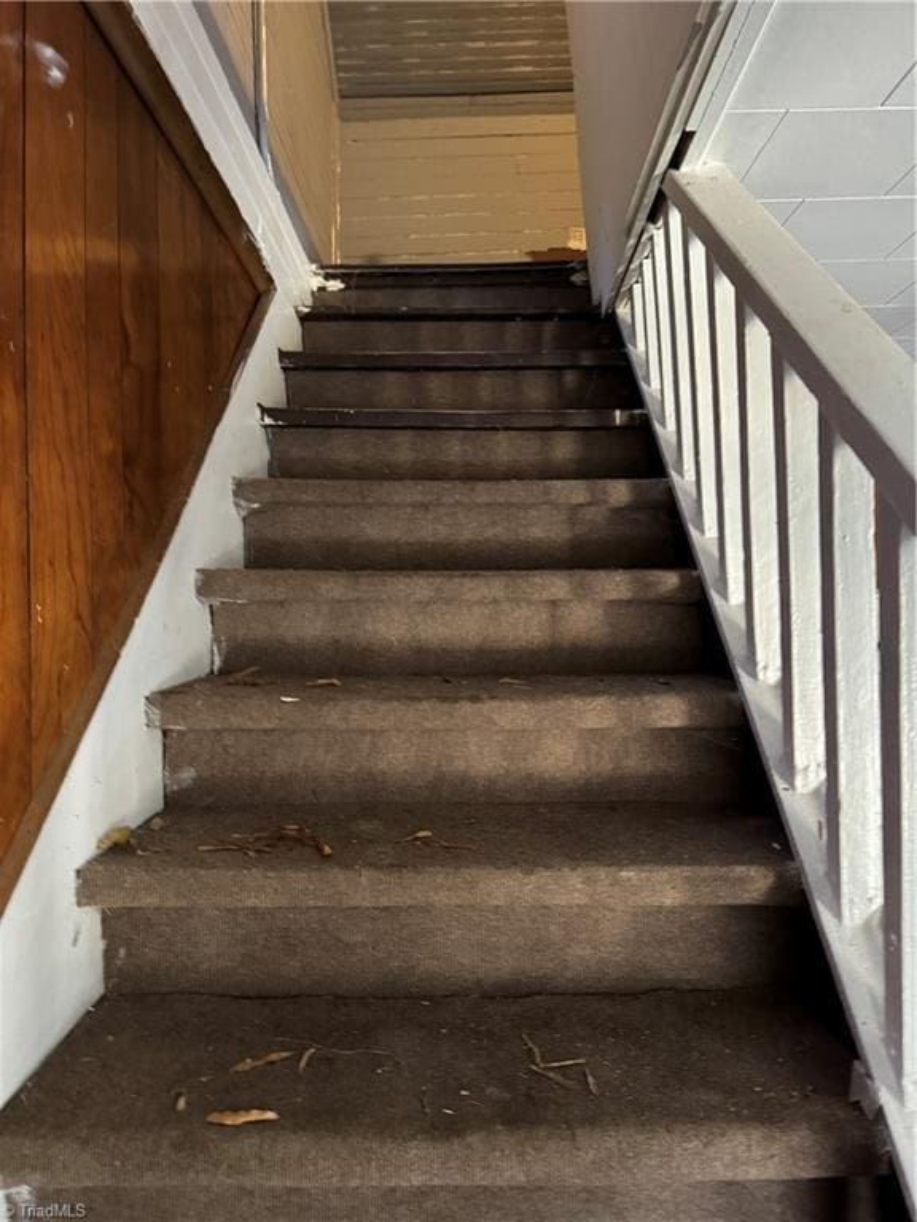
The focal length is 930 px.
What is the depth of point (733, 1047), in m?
1.026
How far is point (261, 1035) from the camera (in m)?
1.051
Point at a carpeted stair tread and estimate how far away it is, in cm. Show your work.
Pixel: (449, 860)
Edges: (86, 866), (787, 853)
Apparent span = √((787 − 86)² + (866 − 853)²) = 701 px
Actual span ≈ 84.4 cm
Depth = focal length × actual span ÷ apparent span = 930 × 84.4 ÷ 701 = 112.0 cm
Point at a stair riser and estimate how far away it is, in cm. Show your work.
Pixel: (443, 950)
Edges: (109, 955), (792, 945)
Apparent span = √((792 − 109)² + (955 − 945)²) = 683 px
Actual span ≈ 84.2 cm
Depth = focal length × actual span ÷ apparent span = 930 × 84.2 ÷ 683 = 114.7 cm
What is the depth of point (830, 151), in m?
1.376
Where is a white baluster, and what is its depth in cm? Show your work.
Pixel: (900, 788)
Edges: (885, 502), (905, 1103)
Apparent span = √((905 − 885)² + (1103 − 502)²) = 601 px
Actual span ≈ 58.3 cm
Depth = focal length × actual span ÷ apparent span = 930 × 58.3 ÷ 601 = 90.2 cm
